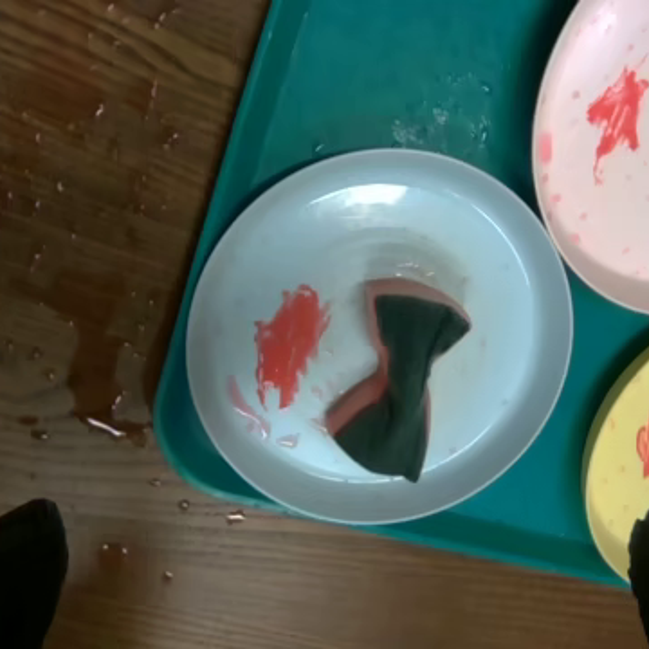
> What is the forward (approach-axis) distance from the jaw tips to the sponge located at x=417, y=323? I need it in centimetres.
Approximately 16.9 cm
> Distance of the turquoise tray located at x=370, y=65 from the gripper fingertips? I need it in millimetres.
Approximately 223 mm
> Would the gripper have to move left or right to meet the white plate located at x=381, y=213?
Right
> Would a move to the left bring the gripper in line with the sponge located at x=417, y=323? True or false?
False
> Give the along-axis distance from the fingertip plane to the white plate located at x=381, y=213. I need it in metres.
Approximately 0.202 m
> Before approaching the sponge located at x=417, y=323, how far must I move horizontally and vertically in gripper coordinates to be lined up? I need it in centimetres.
Right by 3.1 cm / down by 4.4 cm
